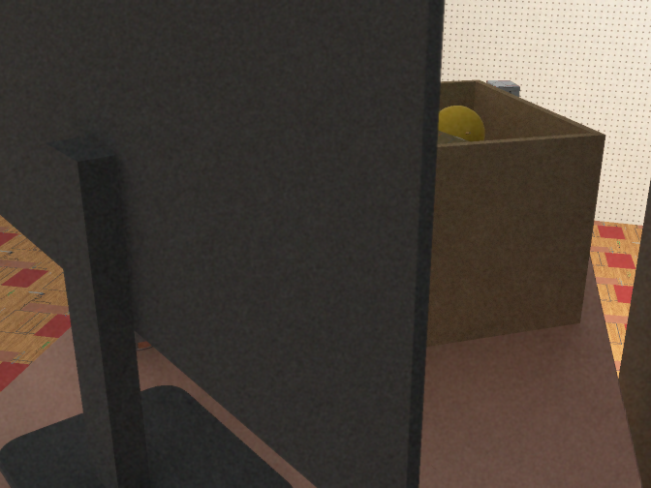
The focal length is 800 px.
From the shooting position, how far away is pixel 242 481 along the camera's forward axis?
0.634m

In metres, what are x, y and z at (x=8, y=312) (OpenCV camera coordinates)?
(-1.081, 0.233, 2.783)

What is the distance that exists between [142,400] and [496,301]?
1.235 ft

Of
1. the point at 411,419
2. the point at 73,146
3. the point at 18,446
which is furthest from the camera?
the point at 18,446

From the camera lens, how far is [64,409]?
748 millimetres

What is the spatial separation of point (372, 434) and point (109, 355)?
26.5 cm

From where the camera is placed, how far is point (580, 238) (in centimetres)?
85.0

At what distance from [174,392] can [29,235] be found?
0.633 feet

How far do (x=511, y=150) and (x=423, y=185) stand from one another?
1.690 ft

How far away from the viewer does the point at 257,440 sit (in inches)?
27.57

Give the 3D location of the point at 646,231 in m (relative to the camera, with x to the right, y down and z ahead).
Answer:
(0.542, -0.020, 1.320)

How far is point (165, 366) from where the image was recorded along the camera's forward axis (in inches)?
32.09

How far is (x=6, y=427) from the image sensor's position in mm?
722

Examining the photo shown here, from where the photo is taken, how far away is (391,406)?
0.345 meters

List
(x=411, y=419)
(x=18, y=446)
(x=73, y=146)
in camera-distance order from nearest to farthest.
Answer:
(x=411, y=419) → (x=73, y=146) → (x=18, y=446)

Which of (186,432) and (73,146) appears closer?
(73,146)

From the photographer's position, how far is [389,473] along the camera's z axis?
0.359 meters

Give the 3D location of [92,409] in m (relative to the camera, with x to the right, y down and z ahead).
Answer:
(-0.174, 0.124, 0.608)

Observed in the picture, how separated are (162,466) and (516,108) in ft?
1.939

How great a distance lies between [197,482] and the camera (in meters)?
0.634

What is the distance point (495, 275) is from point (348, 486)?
0.485m

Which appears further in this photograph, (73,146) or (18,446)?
(18,446)
